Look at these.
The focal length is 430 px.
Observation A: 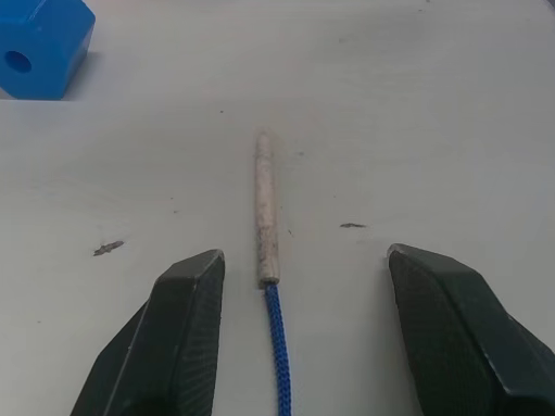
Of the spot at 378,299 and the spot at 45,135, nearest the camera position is the spot at 378,299.
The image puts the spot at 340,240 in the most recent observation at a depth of 0.11 m.
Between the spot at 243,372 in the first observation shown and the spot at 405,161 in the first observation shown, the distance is 0.08 m.
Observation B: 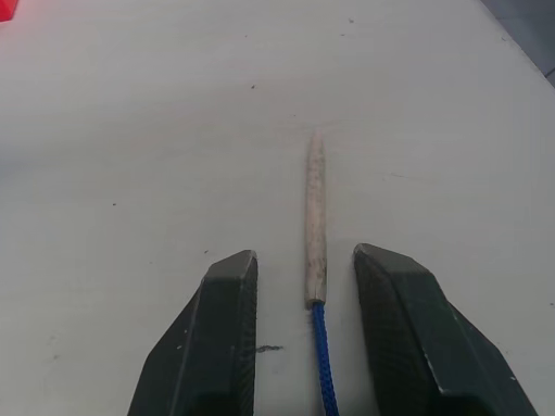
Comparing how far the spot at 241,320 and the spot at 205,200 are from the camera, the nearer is the spot at 241,320.
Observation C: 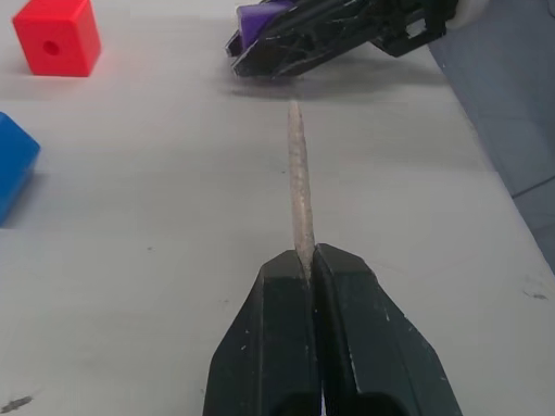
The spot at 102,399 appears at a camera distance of 0.11 m.
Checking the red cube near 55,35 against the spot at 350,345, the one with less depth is the spot at 350,345.
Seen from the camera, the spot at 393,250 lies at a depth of 0.15 m.
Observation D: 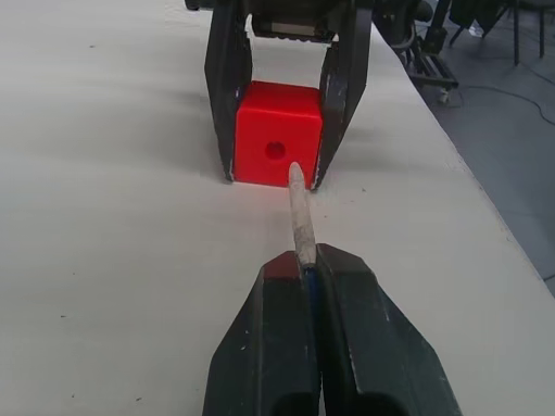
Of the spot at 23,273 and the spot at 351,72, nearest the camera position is the spot at 23,273.
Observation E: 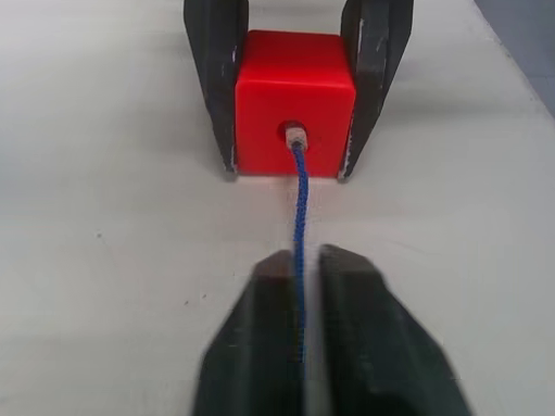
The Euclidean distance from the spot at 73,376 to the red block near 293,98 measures 0.08 m.
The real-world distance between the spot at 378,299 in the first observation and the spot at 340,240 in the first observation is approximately 0.02 m.
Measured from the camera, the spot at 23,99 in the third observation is 0.20 m away.
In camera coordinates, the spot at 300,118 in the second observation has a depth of 0.13 m.
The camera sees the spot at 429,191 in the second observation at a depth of 0.11 m.
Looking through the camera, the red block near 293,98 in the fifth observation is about 0.10 m away.
